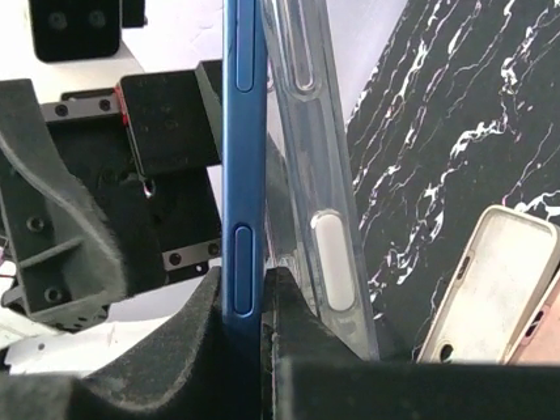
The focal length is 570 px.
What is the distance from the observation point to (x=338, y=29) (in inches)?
27.99

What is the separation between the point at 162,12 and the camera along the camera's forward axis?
66.4 centimetres

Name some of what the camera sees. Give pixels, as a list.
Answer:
- clear phone case [309,128]

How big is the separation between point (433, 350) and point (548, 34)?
0.260 m

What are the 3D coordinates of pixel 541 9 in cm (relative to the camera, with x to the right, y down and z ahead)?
(20.9, -16.0, 45.2)

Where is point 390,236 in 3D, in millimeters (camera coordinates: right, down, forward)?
(108, 25, 554)

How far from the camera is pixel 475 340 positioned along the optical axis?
0.400 meters

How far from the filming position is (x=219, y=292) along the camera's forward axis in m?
0.120

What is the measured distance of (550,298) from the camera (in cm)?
34.8

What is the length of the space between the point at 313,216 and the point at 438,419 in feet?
0.313

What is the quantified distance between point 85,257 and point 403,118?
464 mm

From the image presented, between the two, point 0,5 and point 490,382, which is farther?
point 0,5

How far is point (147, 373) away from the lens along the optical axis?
77 mm

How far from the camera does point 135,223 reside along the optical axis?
0.250 metres

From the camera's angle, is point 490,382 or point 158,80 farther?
point 158,80

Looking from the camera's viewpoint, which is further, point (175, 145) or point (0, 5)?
point (0, 5)

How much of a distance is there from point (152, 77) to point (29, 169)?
0.279ft

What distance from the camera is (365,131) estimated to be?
67.6cm
